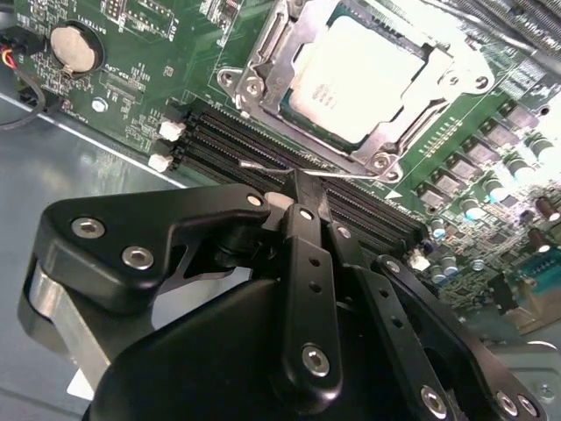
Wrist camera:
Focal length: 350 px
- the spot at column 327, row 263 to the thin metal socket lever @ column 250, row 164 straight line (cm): 10
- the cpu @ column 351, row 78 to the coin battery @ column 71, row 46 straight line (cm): 13
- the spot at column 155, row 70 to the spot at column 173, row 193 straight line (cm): 9
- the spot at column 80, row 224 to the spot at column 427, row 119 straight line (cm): 14
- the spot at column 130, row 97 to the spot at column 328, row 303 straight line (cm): 15
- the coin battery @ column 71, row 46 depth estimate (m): 0.16
